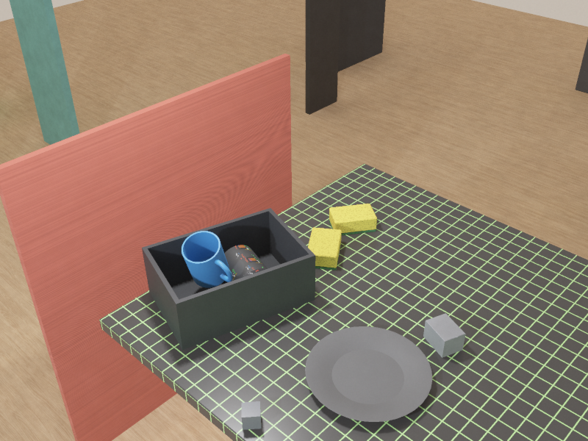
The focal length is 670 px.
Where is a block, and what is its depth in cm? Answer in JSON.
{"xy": [251, 415], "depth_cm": 114.2}
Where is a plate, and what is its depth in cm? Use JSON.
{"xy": [368, 374], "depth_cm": 125.3}
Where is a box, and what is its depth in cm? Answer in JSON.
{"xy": [444, 335], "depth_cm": 127.8}
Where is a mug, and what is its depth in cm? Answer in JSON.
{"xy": [204, 251], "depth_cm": 141.4}
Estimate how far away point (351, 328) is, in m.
1.33
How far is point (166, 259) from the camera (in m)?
1.43
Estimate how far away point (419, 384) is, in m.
1.22
